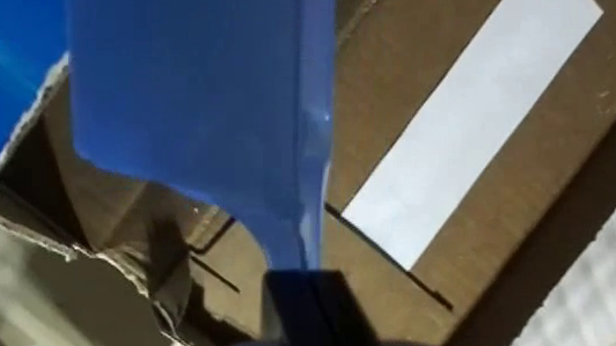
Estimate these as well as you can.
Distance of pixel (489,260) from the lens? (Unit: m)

0.449m

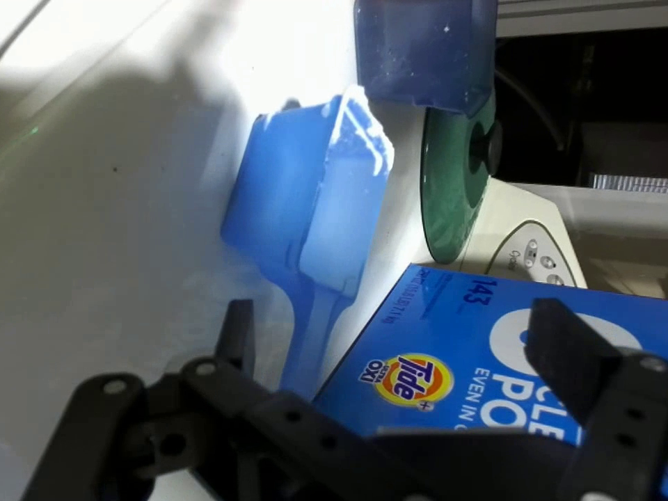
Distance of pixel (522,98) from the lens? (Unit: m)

2.125m

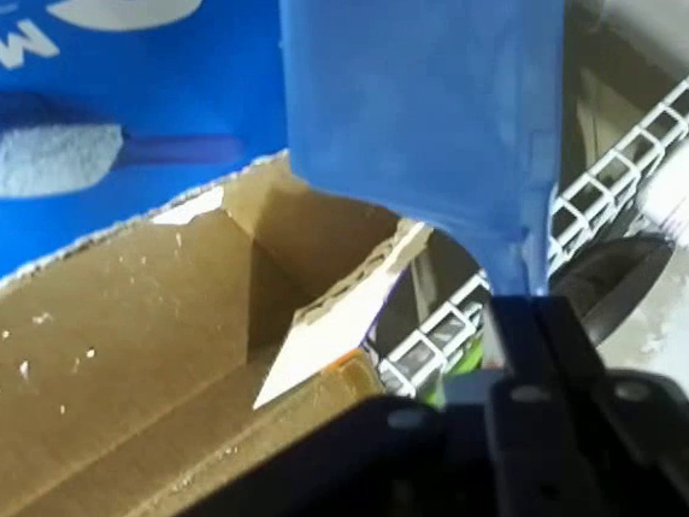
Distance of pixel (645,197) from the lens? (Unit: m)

0.594m

